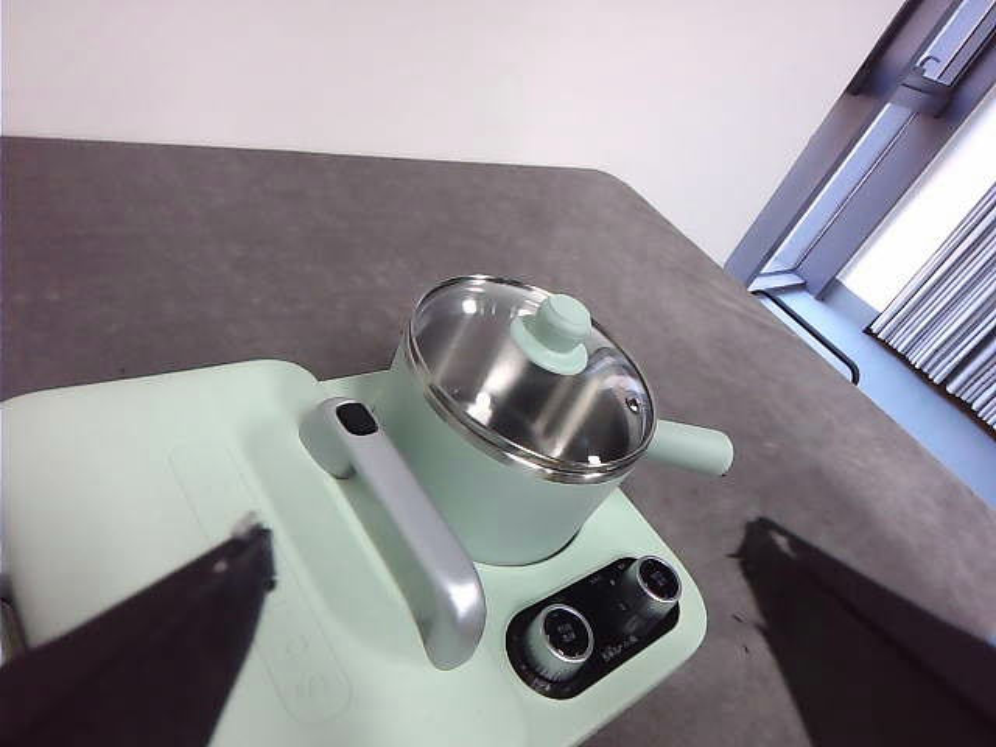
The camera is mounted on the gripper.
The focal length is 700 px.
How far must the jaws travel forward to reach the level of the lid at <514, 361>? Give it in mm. 266 millimetres
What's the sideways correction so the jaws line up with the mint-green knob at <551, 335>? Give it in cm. right: 2.2 centimetres
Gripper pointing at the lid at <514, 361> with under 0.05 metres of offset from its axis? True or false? false
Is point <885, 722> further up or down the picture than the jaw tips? down
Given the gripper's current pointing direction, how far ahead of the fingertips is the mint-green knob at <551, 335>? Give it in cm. 26.4 centimetres
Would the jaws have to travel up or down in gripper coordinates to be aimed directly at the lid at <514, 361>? down
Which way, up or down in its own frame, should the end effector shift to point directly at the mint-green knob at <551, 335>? down
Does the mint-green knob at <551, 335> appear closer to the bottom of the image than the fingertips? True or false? false
